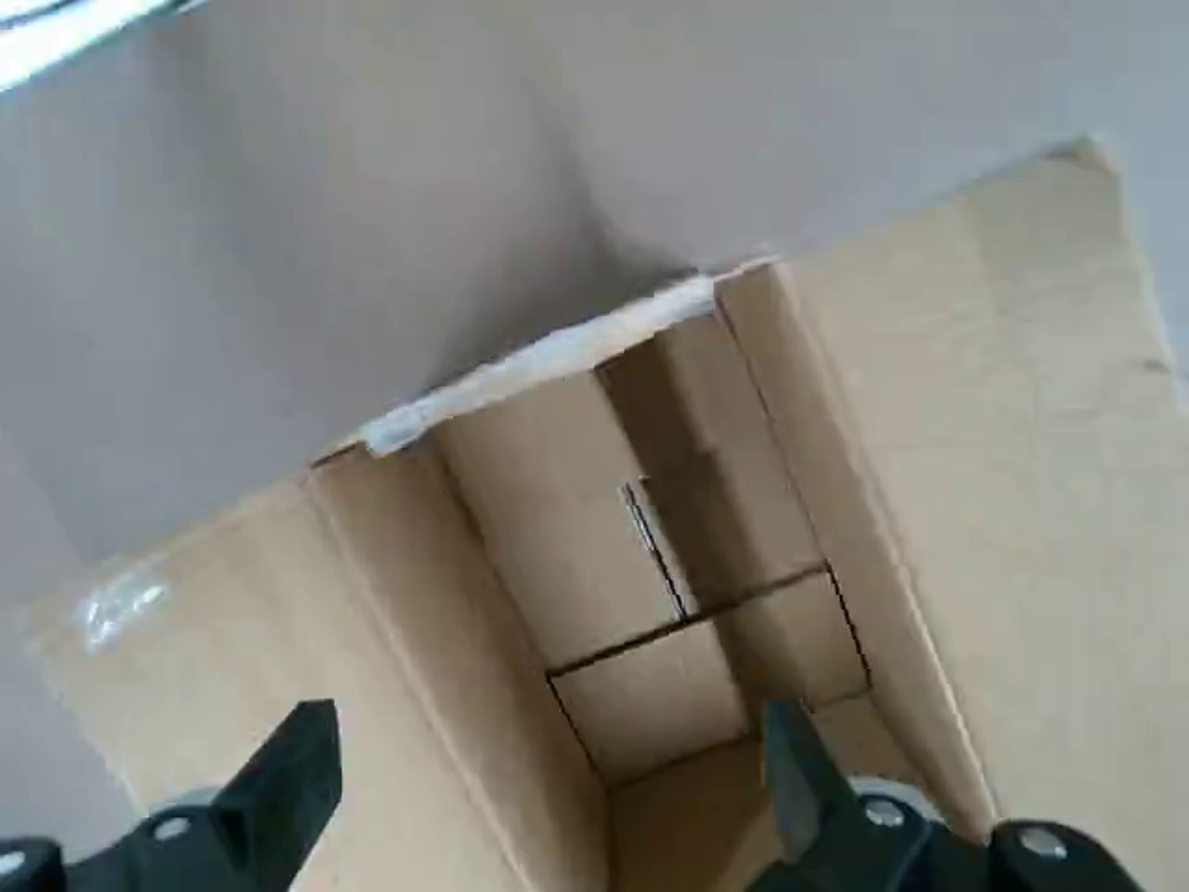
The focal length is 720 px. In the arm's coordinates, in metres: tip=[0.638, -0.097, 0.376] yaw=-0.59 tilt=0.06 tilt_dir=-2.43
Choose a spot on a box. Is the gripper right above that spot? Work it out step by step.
Box: at (773, 482)
Spot straight below the gripper: (594, 436)
Gap right in the image ≈ 0.131 m
Gap up in the image ≈ -0.035 m
Image right, in the arm's axes = (cos(yaw), sin(yaw)) = (cos(-0.59), sin(-0.59)) = (0.831, -0.556)
Image up, in the arm's axes = (-sin(yaw), cos(yaw)) = (0.556, 0.831)
Move = gap right × image right + gap up × image up = 0.131 × (0.831, -0.556) + (-0.035) × (0.556, 0.831) = (0.089, -0.102) m
Target = tip + move = (0.638, -0.097) + (0.089, -0.102) = (0.727, -0.199) m
Length of the move = √(0.089² + (-0.102)²) = 0.135 m
Lined up (within 0.02 m)? 0.135 ≥ 0.02, so no
